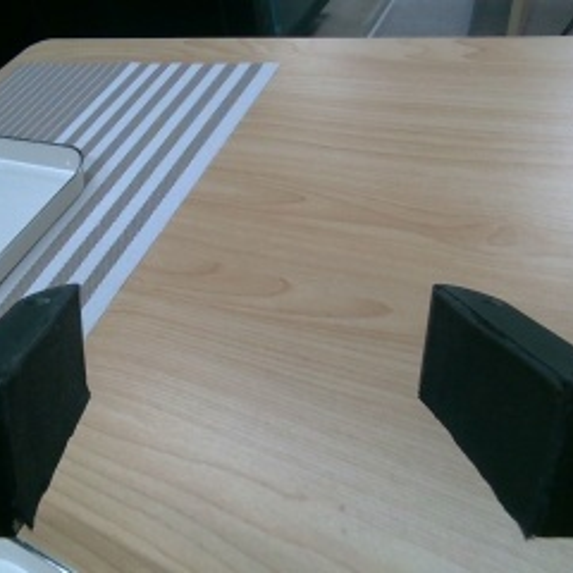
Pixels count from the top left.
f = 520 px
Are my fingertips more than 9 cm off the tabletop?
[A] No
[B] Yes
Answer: [B]
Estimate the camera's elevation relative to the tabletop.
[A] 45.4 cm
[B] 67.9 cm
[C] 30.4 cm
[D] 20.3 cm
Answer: [D]
